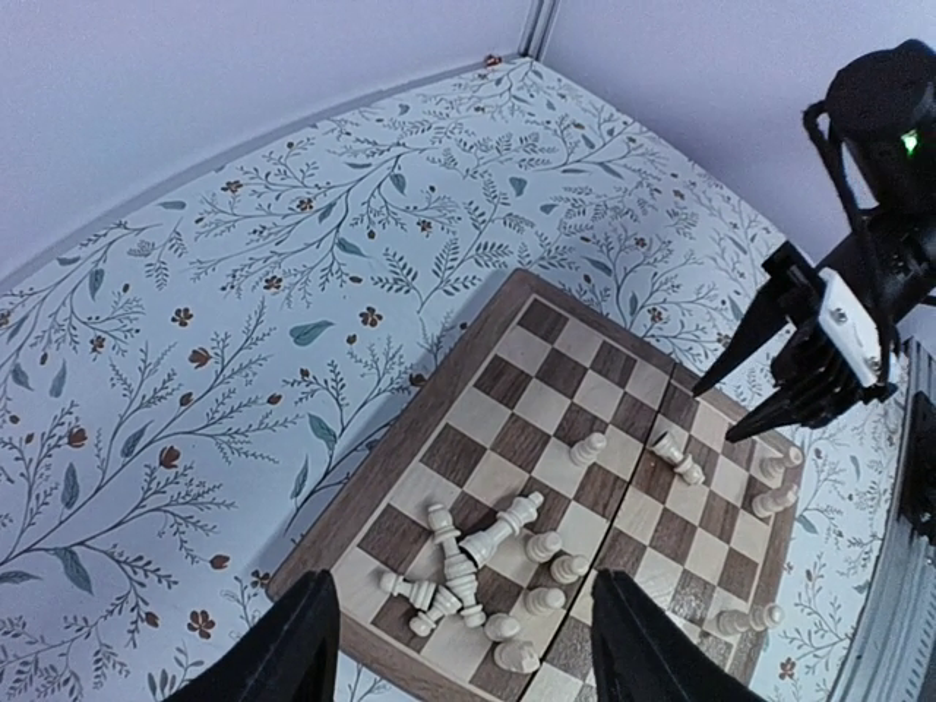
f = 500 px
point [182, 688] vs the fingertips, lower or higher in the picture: Lower.
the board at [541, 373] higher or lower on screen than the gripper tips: Higher.
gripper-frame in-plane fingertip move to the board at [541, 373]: 2.0 inches right / 2.8 inches down.
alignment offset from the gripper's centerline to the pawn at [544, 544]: 1.7 inches right / 4.8 inches down.
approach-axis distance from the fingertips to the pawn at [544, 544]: 4.8 inches.
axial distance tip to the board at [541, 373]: 8.9 inches.
